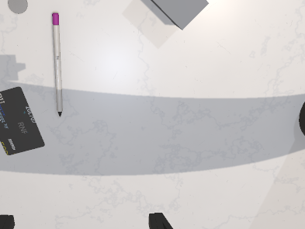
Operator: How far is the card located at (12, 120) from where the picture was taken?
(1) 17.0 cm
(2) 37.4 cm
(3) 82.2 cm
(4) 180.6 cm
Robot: 2
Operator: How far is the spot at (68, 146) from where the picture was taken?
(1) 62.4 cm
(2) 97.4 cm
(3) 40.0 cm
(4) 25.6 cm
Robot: 3
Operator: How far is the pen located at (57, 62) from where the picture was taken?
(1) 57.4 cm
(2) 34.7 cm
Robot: 2
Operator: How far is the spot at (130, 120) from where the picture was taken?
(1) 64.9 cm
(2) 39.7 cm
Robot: 2
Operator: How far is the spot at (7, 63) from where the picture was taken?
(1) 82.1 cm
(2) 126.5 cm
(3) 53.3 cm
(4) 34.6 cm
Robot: 4
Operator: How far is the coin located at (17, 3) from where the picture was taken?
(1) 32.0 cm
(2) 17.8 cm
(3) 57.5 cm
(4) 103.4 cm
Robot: 1
